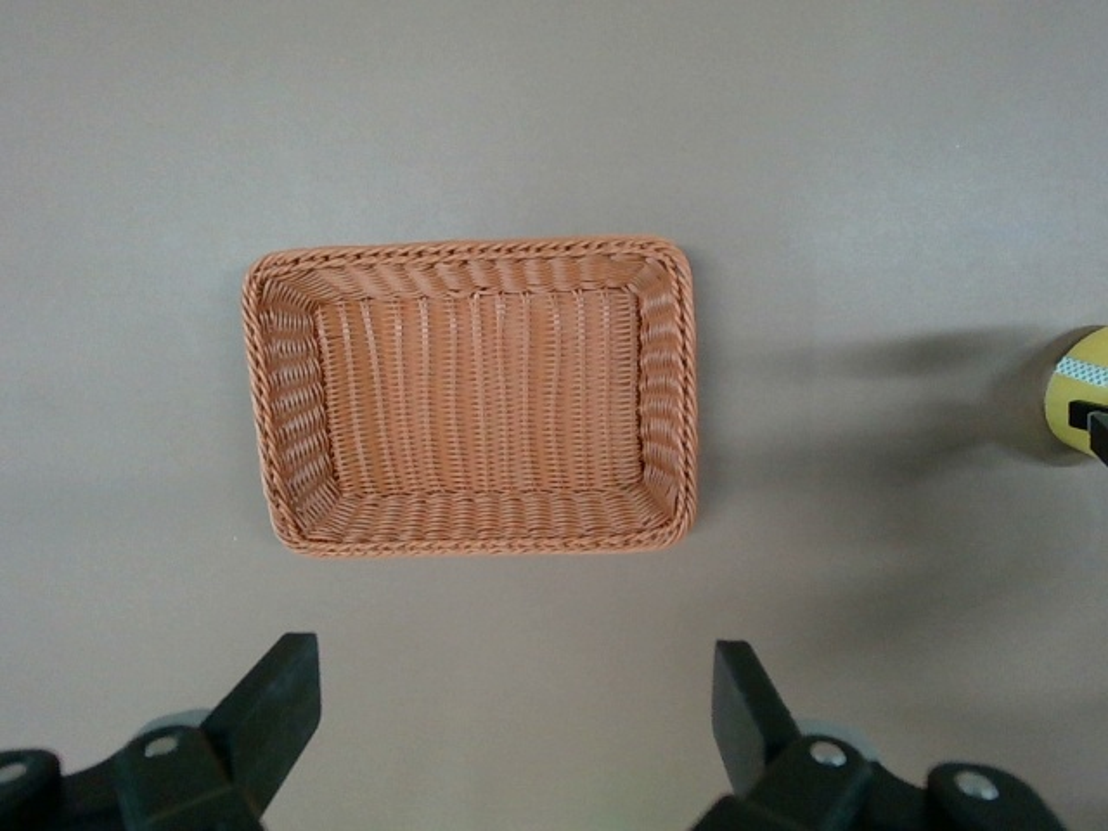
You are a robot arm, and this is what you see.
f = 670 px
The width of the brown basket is 24.4 centimeters.
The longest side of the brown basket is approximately 34.7 centimeters.
